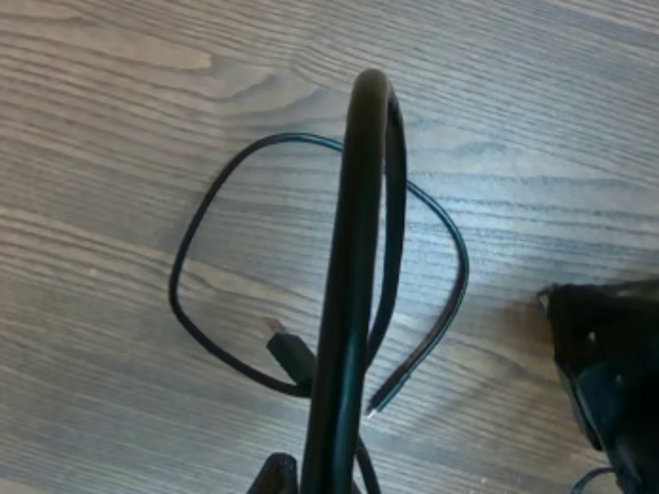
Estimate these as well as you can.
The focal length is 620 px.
### Could you estimate how far the surface at (x=606, y=363) is from the camera in meters?
0.272 metres.

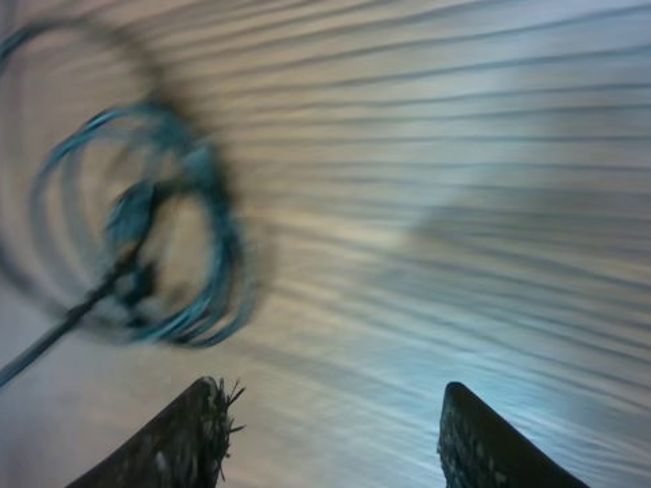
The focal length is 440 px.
### Could you estimate how far the surface at (x=257, y=353) is from the camera in meters?
0.229 metres.

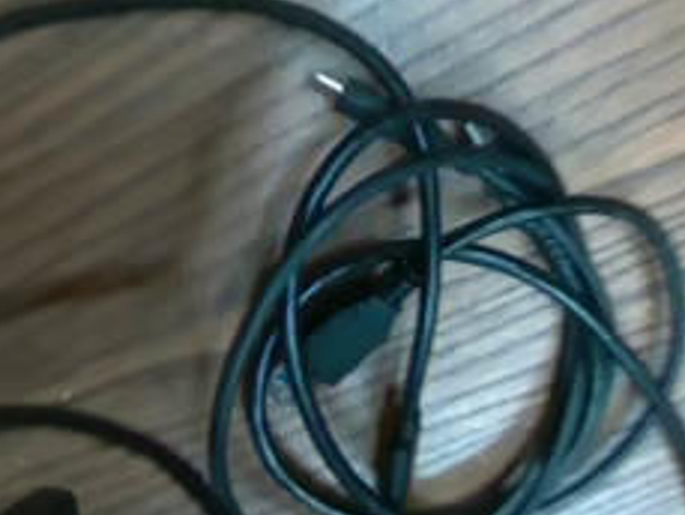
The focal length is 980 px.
### Could you estimate how far the surface at (x=85, y=79) is from the camera in meters?
0.222 metres.

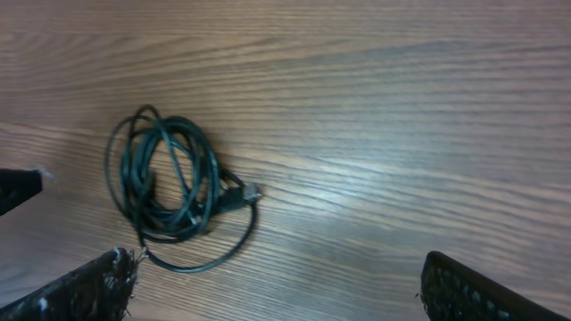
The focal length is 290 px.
### Could you estimate how far the surface at (x=285, y=190) is from the camera in meters?
0.270 metres.

